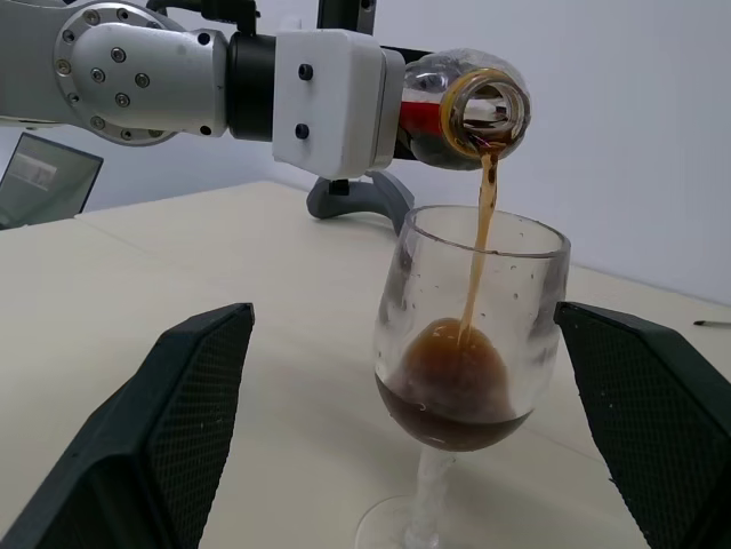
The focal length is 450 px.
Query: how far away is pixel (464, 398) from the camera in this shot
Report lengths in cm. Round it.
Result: Looks like 16 cm.
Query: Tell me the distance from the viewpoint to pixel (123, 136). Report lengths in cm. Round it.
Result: Roughly 21 cm.
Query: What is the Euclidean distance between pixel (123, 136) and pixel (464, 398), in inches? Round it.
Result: Best guess: 7 in.
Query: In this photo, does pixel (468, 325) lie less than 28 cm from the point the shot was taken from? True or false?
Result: True.
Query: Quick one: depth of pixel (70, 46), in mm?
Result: 186 mm, roughly.
